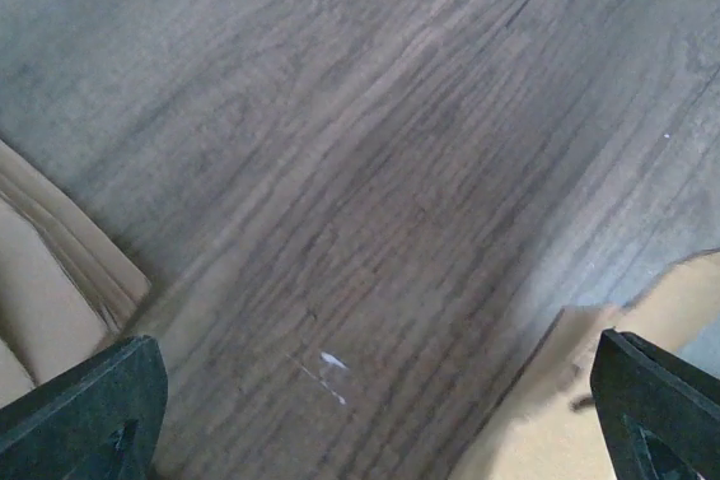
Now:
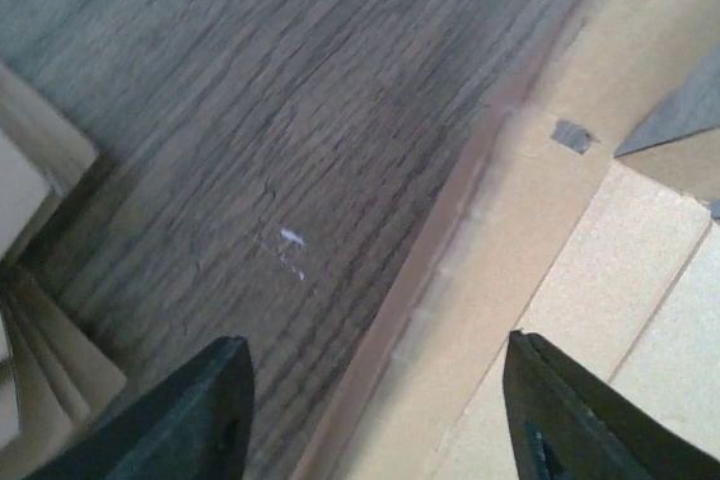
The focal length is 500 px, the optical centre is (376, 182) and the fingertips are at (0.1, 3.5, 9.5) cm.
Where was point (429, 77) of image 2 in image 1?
[466, 197]
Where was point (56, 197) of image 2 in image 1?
[111, 335]
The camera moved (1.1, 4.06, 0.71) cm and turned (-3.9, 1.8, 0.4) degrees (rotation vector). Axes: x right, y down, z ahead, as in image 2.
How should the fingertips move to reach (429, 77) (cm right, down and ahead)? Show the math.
In image 1: (466, 197)
Lens distortion: small
With the camera's turn undone = (466, 197) rotated by (3.9, -1.8, -0.4) degrees = (450, 162)
Shift in y = 162 - 77 = 85 px
Pixels from centre = 162 - 182 = -20 px
Depth = (focal length · move down - pixels from centre · move ahead) / shift = (500 · 4.06 - (-20) · 0.71) / 85 = (2030 - (-14.2)) / 85 = 2044.2 / 85 = 24.0 cm
Right of the camera = (x - centre x) · depth / focal length = (429 - 376) · 24.0 / 500 = 2.5 cm
Down from the camera = (y - centre y) · depth / focal length = (77 - 182) · 24.0 / 500 = -5.0 cm
From the fingertips = (right, down, depth) - fingertips = (2.5, -5.0, 24.0) - (0.1, 3.5, 9.5) = (2.4, -8.5, 14.5) cm
Would closing now pinch that exact spot? no
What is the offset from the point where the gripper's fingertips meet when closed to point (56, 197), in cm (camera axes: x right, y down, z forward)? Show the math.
In image 1: (111, 335)
Lens distortion: small
With the camera's turn undone = (111, 335) rotated by (3.9, -1.8, -0.4) degrees = (97, 303)
Shift in y = 303 - 197 = 106 px
Pixels from centre = 303 - 182 = 121 px
Depth = (focal length · move down - pixels from centre · move ahead) / shift = (500 · 4.06 - 121 · 0.71) / 106 = (2030 - 85.91) / 106 = 1944.09 / 106 = 18.3 cm
Right of the camera ≈ -11.9 cm
Down from the camera ≈ 0.6 cm
From the fingertips = (right, down, depth) - fingertips = (-11.9, 0.6, 18.3) - (0.1, 3.5, 9.5) = (-12.0, -2.9, 8.8) cm
Would closing now pinch that exact spot? no
